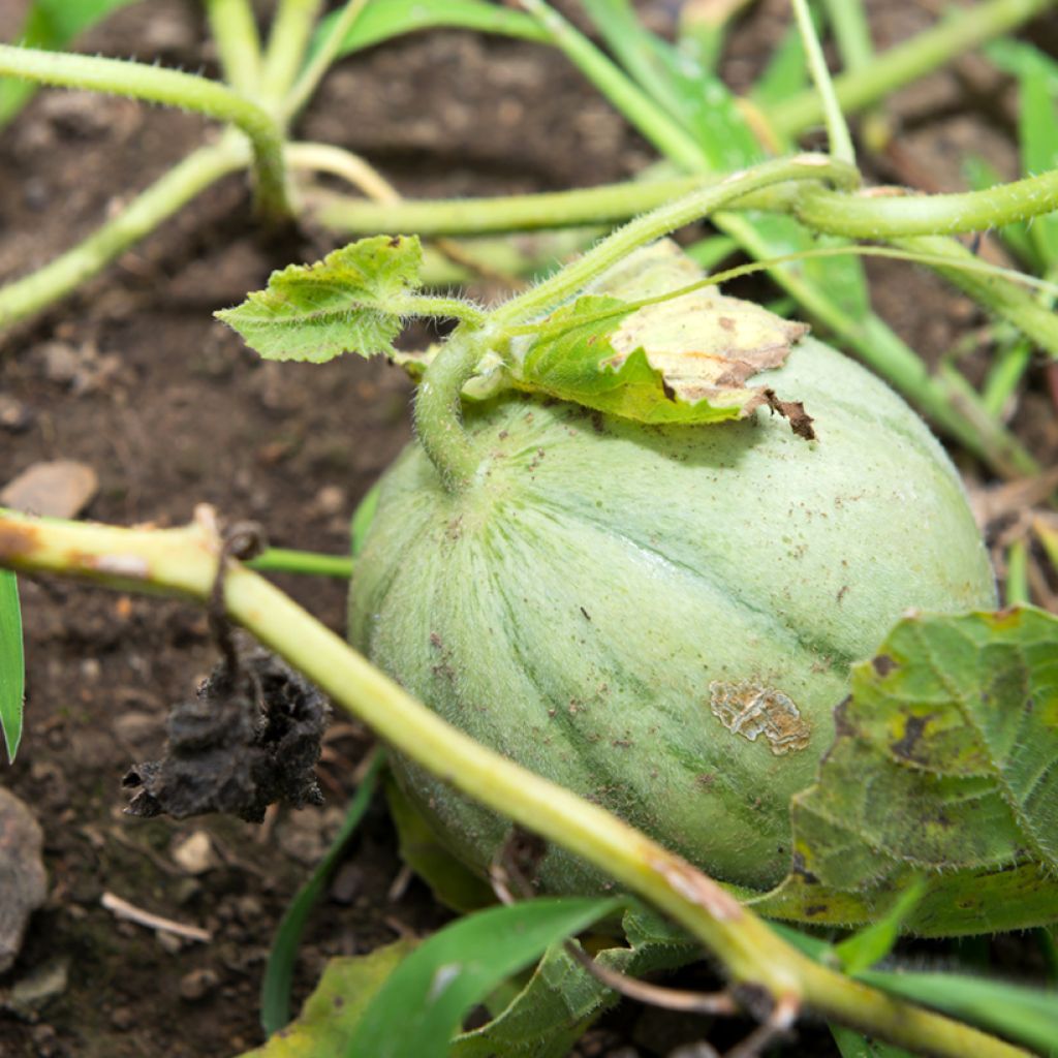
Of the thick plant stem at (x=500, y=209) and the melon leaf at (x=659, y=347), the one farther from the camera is the thick plant stem.
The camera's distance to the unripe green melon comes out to 37.2 cm.
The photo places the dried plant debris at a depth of 34.5 cm.
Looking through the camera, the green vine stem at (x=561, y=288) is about 38.6 cm away.
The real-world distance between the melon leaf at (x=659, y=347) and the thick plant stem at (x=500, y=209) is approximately 14.3 cm.
